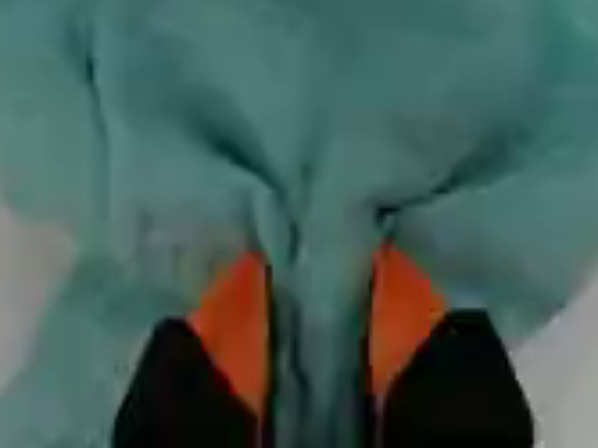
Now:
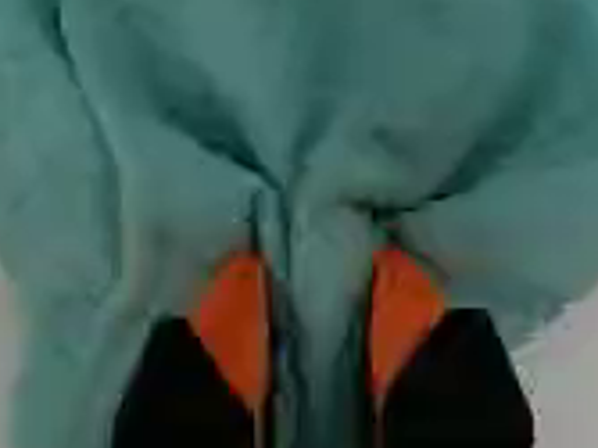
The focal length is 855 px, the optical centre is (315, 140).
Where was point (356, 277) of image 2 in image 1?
moved
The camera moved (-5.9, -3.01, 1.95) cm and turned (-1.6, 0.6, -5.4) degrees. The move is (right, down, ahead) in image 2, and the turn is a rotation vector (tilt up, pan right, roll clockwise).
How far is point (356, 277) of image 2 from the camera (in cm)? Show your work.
Match in image 1: it moved, so can't triangulate
Depth by eye: about 15.5 cm
